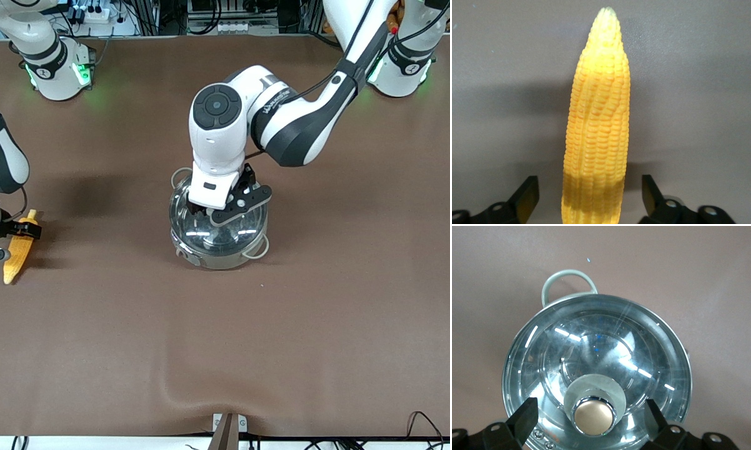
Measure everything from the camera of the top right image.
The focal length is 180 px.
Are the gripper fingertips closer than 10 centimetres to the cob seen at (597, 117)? yes
